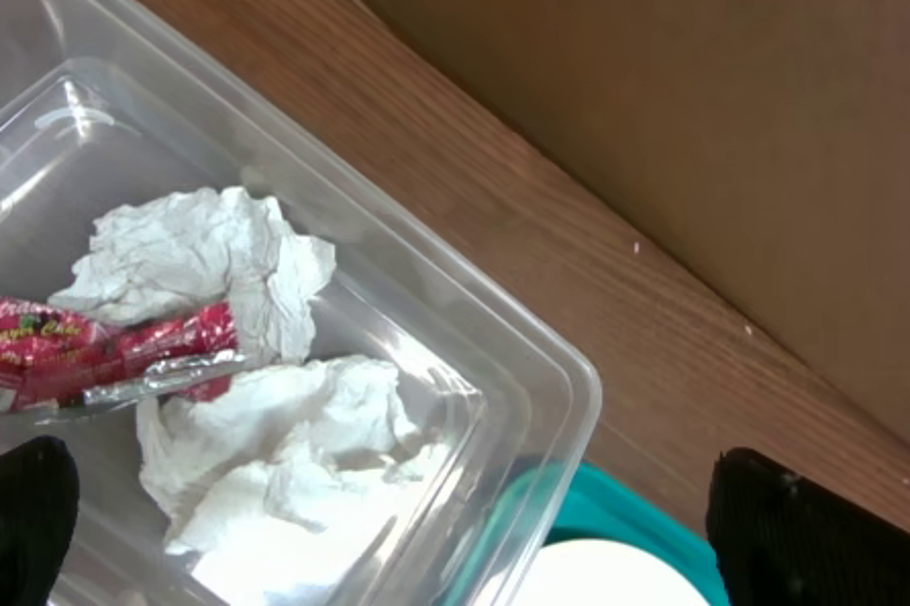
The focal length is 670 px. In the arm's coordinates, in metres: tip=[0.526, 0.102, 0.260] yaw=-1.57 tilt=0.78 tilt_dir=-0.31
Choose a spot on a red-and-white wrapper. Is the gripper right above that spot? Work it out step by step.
Red-and-white wrapper: at (11, 354)
Spot straight below the gripper: (247, 443)
Gap right in the image ≈ -0.105 m
Gap up in the image ≈ 0.036 m
Image right, in the arm's axes = (cos(yaw), sin(yaw)) = (cos(-1.57), sin(-1.57)) = (0.001, -1.000)
Image up, in the arm's axes = (-sin(yaw), cos(yaw)) = (1.000, 0.001)
Move = gap right × image right + gap up × image up = -0.105 × (0.001, -1.000) + 0.036 × (1.000, 0.001) = (0.036, 0.105) m
New position = tip + move = (0.526, 0.102) + (0.036, 0.105) = (0.562, 0.207) m
Distance to move = √(0.036² + 0.105²) = 0.111 m
Lined up (within 0.02 m)? 0.111 ≥ 0.02, so no
